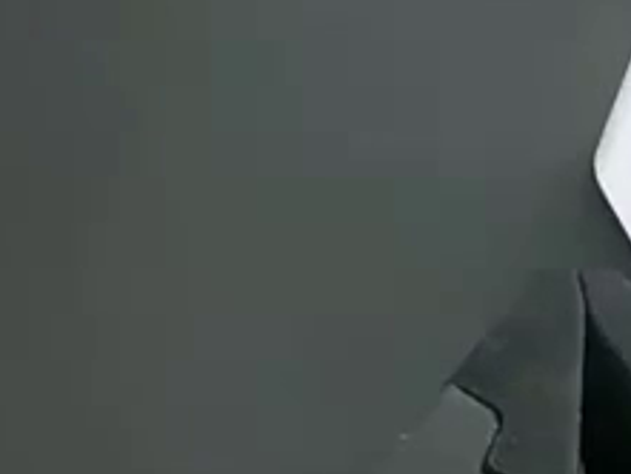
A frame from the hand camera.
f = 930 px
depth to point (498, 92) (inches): 14.1
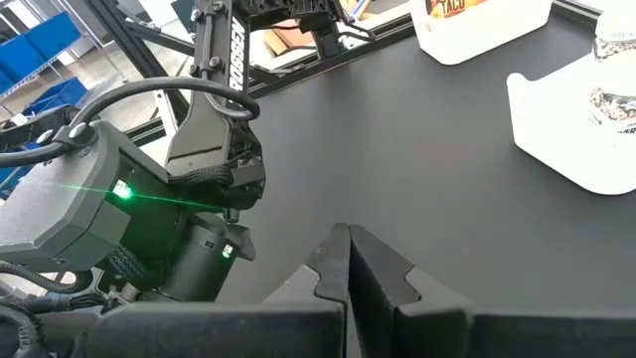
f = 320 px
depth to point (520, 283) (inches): 10.8
